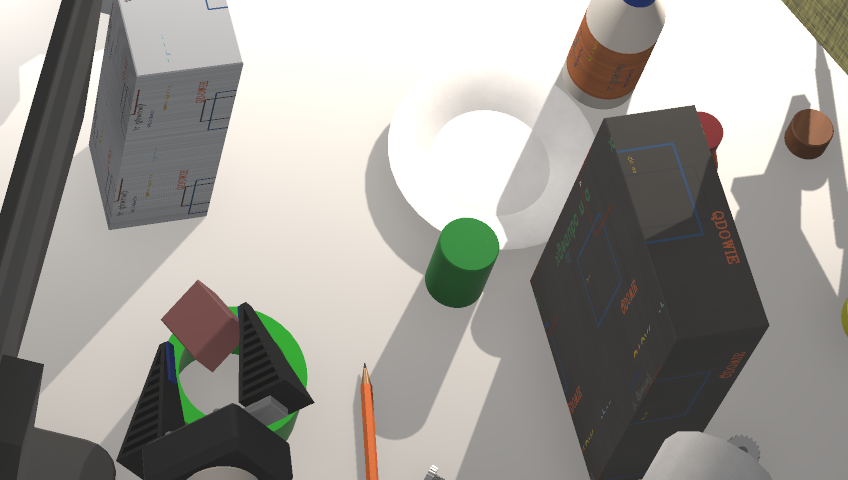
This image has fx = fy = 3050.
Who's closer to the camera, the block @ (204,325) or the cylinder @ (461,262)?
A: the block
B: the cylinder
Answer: A: the block
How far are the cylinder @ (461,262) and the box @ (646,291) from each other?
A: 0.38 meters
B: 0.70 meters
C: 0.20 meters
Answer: C: 0.20 meters
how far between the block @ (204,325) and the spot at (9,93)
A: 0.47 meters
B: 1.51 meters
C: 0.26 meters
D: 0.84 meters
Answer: A: 0.47 meters
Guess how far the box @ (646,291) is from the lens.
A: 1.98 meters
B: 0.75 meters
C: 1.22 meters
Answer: A: 1.98 meters
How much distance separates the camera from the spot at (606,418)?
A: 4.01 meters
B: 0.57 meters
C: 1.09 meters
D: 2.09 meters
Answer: D: 2.09 meters
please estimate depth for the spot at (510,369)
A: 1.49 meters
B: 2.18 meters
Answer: B: 2.18 meters
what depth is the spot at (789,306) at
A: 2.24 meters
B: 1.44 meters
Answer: A: 2.24 meters
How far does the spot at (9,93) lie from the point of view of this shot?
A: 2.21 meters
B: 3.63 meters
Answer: A: 2.21 meters
